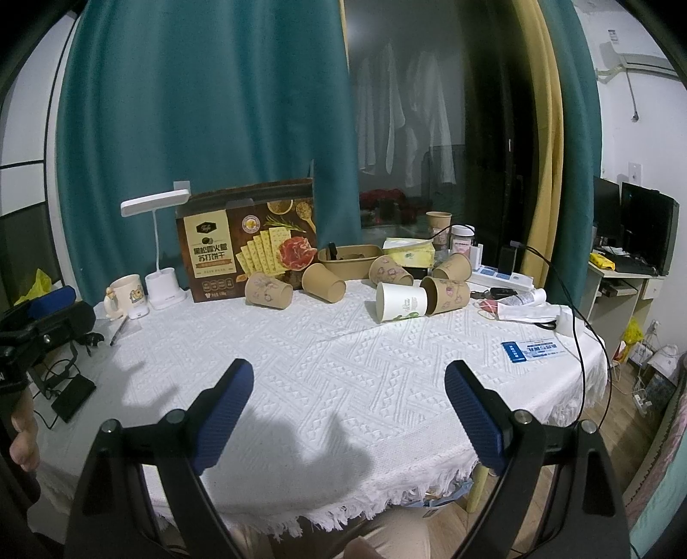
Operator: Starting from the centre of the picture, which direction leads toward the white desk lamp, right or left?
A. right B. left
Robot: B
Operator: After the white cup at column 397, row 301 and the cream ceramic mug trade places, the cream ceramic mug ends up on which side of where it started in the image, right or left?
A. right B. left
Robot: A
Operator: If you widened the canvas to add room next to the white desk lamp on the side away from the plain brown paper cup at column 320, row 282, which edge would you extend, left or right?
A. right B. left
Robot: B
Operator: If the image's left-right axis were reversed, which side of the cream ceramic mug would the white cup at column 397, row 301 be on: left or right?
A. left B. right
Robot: A
